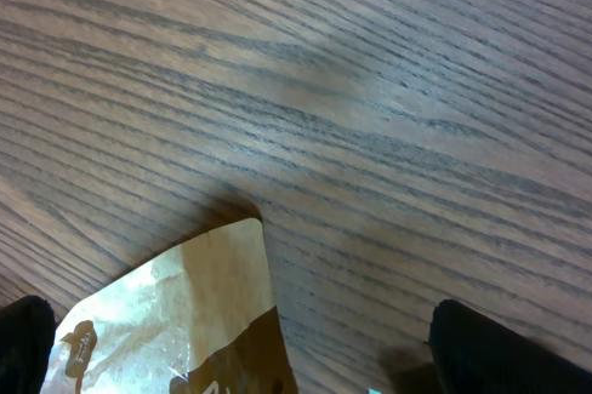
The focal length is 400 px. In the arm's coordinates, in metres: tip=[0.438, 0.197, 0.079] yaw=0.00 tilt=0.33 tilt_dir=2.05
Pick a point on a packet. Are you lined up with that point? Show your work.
Packet: pixel (172, 333)
Spot straight below the gripper: (274, 227)
Offset right in the picture ≈ -0.032 m
Offset up in the picture ≈ -0.030 m
Picture right, in the arm's axes = (cos(yaw), sin(yaw)) = (cos(0.00), sin(0.00)) = (1.000, 0.000)
Picture up, in the arm's axes = (-sin(yaw), cos(yaw)) = (0.000, 1.000)
Move = offset right × picture right + offset up × picture up = -0.032 × (1.000, 0.000) + (-0.030) × (0.000, 1.000) = (-0.032, -0.030) m
New position = tip + move = (0.438, 0.197) + (-0.032, -0.030) = (0.406, 0.167) m
Distance to move = √((-0.032)² + (-0.030)²) = 0.044 m
Lined up (within 0.02 m)? 0.044 ≥ 0.02, so no
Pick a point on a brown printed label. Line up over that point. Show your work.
Brown printed label: pixel (245, 369)
Spot straight below the gripper: (274, 227)
Offset right in the picture ≈ -0.007 m
Offset up in the picture ≈ -0.050 m
Picture right, in the arm's axes = (cos(yaw), sin(yaw)) = (cos(0.00), sin(0.00)) = (1.000, 0.000)
Picture up, in the arm's axes = (-sin(yaw), cos(yaw)) = (0.000, 1.000)
Move = offset right × picture right + offset up × picture up = -0.007 × (1.000, 0.000) + (-0.050) × (0.000, 1.000) = (-0.007, -0.050) m
New position = tip + move = (0.438, 0.197) + (-0.007, -0.050) = (0.431, 0.147) m
Distance to move = √((-0.007)² + (-0.050)²) = 0.050 m
Lined up before moving (within 0.02 m)? 0.050 ≥ 0.02, so no
